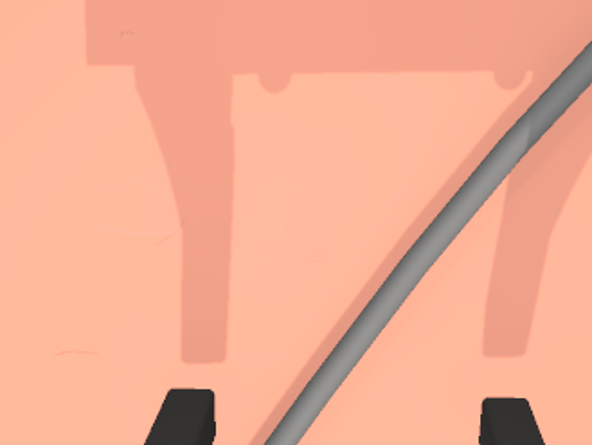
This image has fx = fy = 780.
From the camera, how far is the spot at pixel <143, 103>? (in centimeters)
13 cm
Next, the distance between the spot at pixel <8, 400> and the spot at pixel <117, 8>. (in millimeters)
70 mm
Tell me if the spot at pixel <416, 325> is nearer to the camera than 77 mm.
no
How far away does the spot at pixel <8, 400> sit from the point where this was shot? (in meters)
0.14 m
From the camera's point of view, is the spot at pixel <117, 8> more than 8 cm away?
yes
